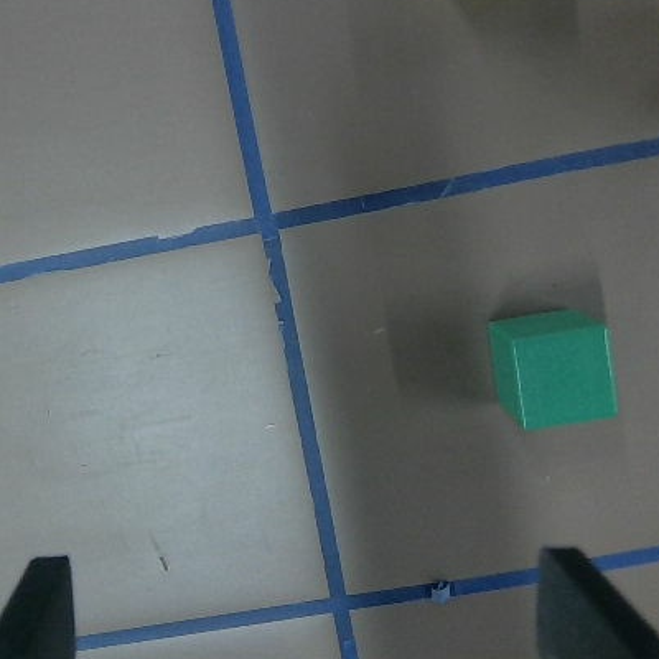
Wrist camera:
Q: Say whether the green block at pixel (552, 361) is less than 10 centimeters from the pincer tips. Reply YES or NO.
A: NO
